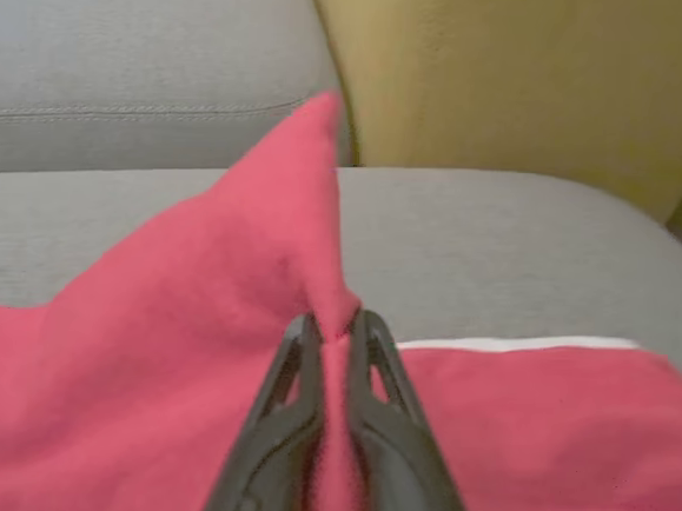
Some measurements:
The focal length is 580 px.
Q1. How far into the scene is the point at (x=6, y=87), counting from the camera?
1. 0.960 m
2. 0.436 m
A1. 2

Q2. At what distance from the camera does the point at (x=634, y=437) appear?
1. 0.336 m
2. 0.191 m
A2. 2

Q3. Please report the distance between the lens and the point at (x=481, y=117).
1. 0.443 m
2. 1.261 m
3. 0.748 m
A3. 1

